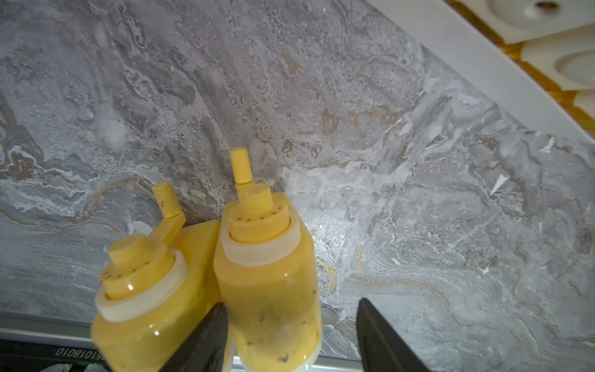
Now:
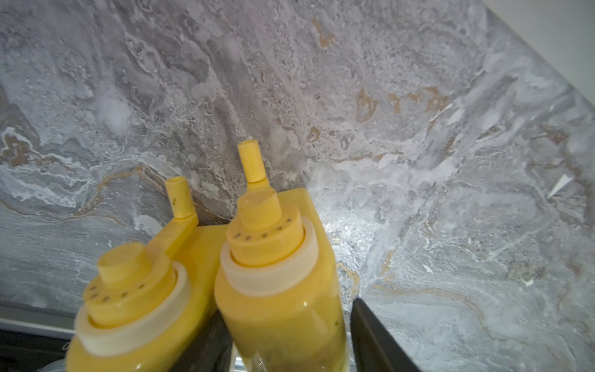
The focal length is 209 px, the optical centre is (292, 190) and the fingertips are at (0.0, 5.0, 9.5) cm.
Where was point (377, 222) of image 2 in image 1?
[347, 221]
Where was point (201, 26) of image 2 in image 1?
[189, 59]
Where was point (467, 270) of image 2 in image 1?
[430, 261]
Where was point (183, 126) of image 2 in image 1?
[173, 141]
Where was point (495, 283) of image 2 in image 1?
[455, 272]
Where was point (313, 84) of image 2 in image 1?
[284, 105]
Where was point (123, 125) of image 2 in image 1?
[120, 142]
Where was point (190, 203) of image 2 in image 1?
[177, 204]
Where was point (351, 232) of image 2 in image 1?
[326, 231]
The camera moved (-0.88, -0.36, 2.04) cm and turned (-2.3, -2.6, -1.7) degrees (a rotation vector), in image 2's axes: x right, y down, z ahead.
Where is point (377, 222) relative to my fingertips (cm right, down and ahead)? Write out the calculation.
Match in image 1: (347, 221)
Lens distortion: small
Without the rotation = (347, 221) rotated by (2.3, 2.6, 1.7) degrees = (356, 215)
Shift in x = 356 - 377 = -21 px
Pixels from centre = 356 - 292 = 64 px
Depth = (focal length * move right - pixels from centre * move ahead) / shift = (209 * (-0.88) - 64 * 2.04) / (-21) = (-183.92 - 130.56) / (-21) = -314.48 / (-21) = 15.0 cm
Right of the camera = (x - centre x) * depth / focal length = (377 - 292) * 15.0 / 209 = 6.1 cm
Down from the camera = (y - centre y) * depth / focal length = (222 - 190) * 15.0 / 209 = 2.3 cm
From the fingertips = (right, down, depth) - fingertips = (6.1, 2.3, 15.0) - (0.0, 5.0, 9.5) = (6.1, -2.7, 5.5) cm
Would closing now pinch that exact spot? no
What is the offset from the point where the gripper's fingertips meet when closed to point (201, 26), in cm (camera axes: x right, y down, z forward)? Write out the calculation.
Match in image 1: (189, 59)
Lens distortion: small
Without the rotation = (189, 59) rotated by (2.3, 2.6, 1.7) degrees = (202, 47)
Shift in y = 47 - 26 = 21 px
Pixels from centre = 47 - 190 = -143 px
Depth = (focal length * move down - pixels from centre * move ahead) / shift = (209 * (-0.36) - (-143) * 2.04) / 21 = (-75.24 - (-291.72)) / 21 = 216.48 / 21 = 10.3 cm
Right of the camera ≈ -4.5 cm
Down from the camera ≈ -7.6 cm
From the fingertips = (right, down, depth) - fingertips = (-4.5, -7.6, 10.3) - (0.0, 5.0, 9.5) = (-4.5, -12.6, 0.8) cm
Would closing now pinch that exact spot? no
